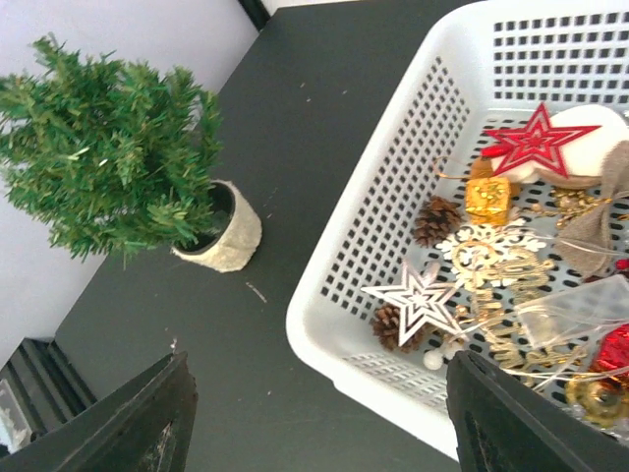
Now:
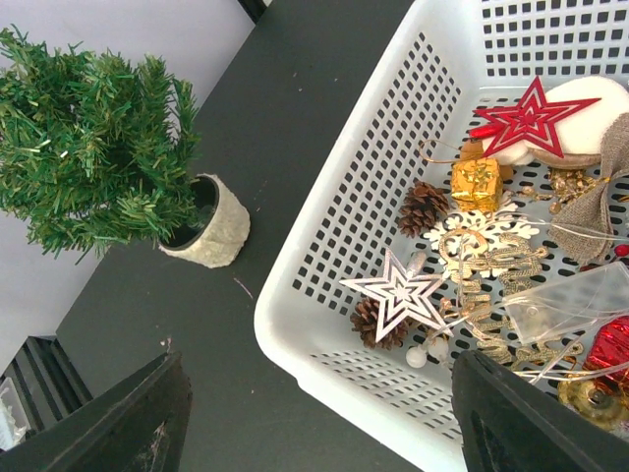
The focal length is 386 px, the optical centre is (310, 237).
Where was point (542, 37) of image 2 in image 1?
[547, 67]
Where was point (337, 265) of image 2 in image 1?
[359, 273]
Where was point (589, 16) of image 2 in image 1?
[592, 51]
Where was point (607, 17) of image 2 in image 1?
[608, 53]
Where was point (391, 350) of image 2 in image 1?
[409, 353]
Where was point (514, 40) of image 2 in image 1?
[522, 68]
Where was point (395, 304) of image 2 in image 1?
[414, 310]
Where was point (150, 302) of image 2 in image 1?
[158, 305]
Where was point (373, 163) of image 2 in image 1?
[393, 178]
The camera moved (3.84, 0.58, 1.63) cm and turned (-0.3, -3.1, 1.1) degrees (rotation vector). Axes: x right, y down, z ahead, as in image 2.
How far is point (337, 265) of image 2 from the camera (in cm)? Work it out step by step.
Same point in image 1: (359, 273)
Lens distortion: small
Without the rotation = (359, 273) rotated by (0.3, 3.1, -1.1) degrees = (381, 270)
Disparity in x = 381 - 337 = 44 px
Pixels from centre = 381 - 310 = 71 px
Depth = (focal length × move right - pixels from centre × move ahead) / disparity = (386 × 3.84 - 71 × 1.63) / 44 = (1482.24 - 115.73) / 44 = 1366.51 / 44 = 31.1 cm
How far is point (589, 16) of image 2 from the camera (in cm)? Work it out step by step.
Same point in image 1: (592, 51)
Lens distortion: small
Without the rotation = (592, 51) rotated by (0.3, 3.1, -1.1) degrees = (622, 35)
Disparity in x = 622 - 589 = 33 px
Pixels from centre = 622 - 310 = 312 px
Depth = (focal length × move right - pixels from centre × move ahead) / disparity = (386 × 3.84 - 312 × 1.63) / 33 = (1482.24 - 508.56) / 33 = 973.68 / 33 = 29.5 cm
